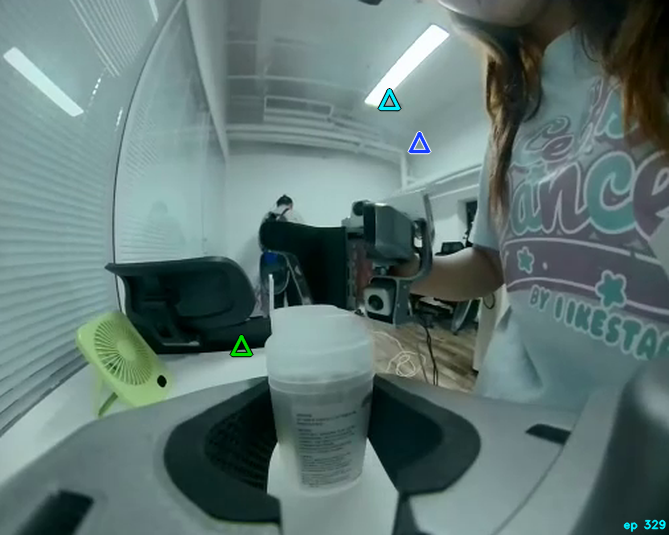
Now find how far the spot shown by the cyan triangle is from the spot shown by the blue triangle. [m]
0.96 m

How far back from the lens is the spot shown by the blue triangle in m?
2.94 m

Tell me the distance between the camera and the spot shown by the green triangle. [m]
0.42 m

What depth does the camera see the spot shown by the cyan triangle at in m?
2.27 m

